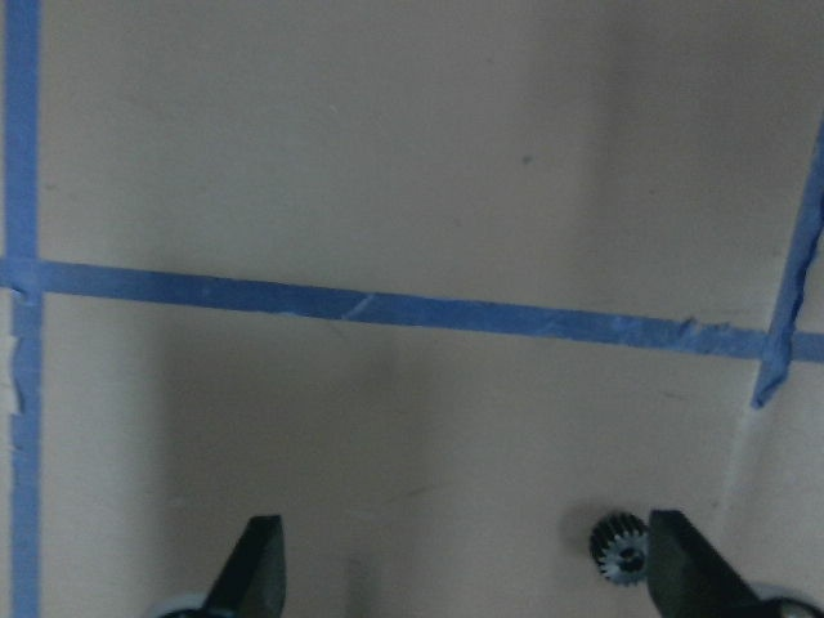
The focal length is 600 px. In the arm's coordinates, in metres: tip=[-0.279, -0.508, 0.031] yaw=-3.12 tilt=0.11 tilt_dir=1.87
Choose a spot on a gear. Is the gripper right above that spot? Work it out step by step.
Gear: pixel (621, 551)
Going straight down, the gripper lands at: (449, 461)
Error right in the picture ≈ 0.057 m
Error up in the picture ≈ -0.032 m
Picture right, in the arm's axes = (cos(yaw), sin(yaw)) = (cos(-3.12), sin(-3.12)) = (-1.000, -0.022)
Picture up, in the arm's axes = (-sin(yaw), cos(yaw)) = (0.022, -1.000)
Move = error right · picture right + error up · picture up = 0.057 · (-1.000, -0.022) + (-0.032) · (0.022, -1.000) = (-0.058, 0.031) m
Goal = tip + move = (-0.279, -0.508) + (-0.058, 0.031) = (-0.337, -0.477) m
Distance to move = √((-0.058)² + 0.031²) = 0.066 m
Lined up (within 0.02 m)? 0.066 ≥ 0.02, so no
